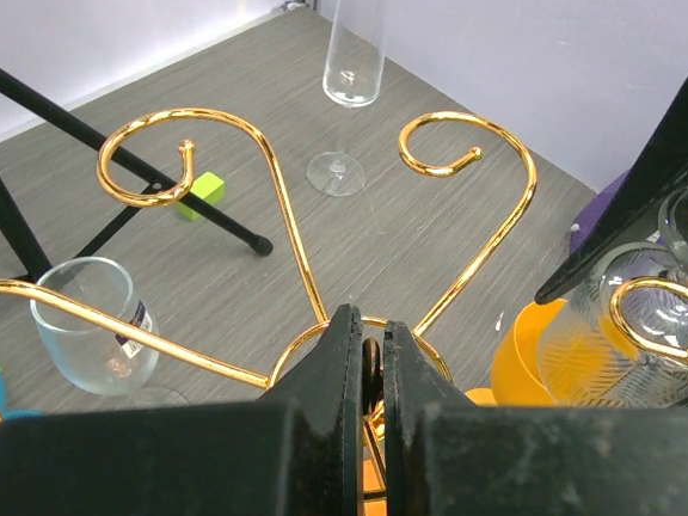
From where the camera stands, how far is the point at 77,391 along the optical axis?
46.1 cm

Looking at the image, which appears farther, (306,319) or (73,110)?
(73,110)

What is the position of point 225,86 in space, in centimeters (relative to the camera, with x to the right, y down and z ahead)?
(-15.8, -23.1, 71.5)

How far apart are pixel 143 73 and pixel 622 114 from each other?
641 mm

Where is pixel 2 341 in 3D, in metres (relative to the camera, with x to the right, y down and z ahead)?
(-0.299, 0.074, 0.478)

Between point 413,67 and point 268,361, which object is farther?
point 413,67

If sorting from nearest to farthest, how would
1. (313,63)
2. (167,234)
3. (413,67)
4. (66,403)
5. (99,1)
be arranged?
(66,403) < (167,234) < (99,1) < (313,63) < (413,67)

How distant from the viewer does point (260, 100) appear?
2.323ft

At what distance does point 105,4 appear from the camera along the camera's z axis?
637 mm

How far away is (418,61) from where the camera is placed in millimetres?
825

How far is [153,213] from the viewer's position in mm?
580

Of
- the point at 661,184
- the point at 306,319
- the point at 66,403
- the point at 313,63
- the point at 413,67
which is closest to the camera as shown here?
the point at 661,184

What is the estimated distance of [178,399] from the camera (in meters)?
0.466

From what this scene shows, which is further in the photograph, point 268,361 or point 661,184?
point 268,361

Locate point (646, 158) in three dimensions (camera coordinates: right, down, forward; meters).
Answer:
(0.126, -0.041, 0.203)

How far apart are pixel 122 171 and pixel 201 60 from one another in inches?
8.99

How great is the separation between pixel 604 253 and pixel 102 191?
532 mm

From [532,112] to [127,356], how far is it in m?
0.661

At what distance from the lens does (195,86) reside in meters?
0.709

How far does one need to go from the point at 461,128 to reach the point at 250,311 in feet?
1.355

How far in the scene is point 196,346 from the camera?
1.628 ft

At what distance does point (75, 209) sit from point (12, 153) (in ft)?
0.364

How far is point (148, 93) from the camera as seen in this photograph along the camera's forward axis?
0.688 m
